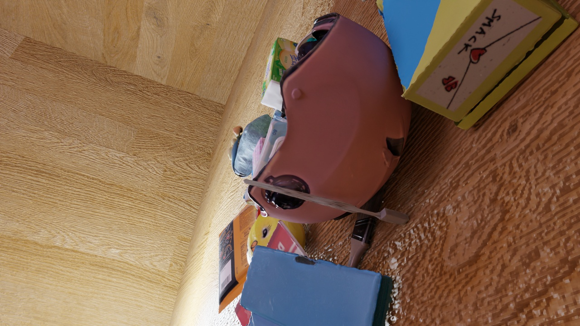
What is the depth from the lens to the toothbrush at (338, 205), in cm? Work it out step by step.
Edge pixels: (244, 179), (407, 220)
Real span across the view ≈ 16.6 cm
Span in pixels = √((407 - 244)² + (220 - 179)²) = 168 px
Focal length ≈ 420 px
Distance = focal length · real span / span in pixels = 420 · 16.6 / 168 = 41.5 cm
